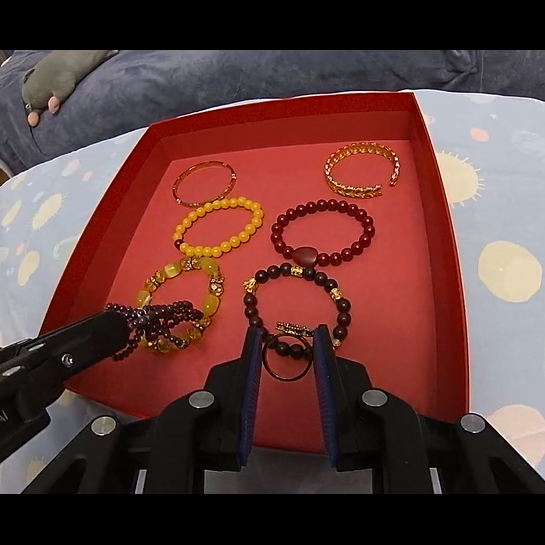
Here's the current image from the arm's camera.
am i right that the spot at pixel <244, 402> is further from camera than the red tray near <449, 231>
No.
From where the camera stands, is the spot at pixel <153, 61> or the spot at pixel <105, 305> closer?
The spot at pixel <105, 305>.
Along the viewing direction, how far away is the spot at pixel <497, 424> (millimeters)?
Roughly 123 millimetres.
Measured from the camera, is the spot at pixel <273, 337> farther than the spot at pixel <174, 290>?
No.
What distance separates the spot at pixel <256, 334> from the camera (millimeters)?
Roughly 116 millimetres.
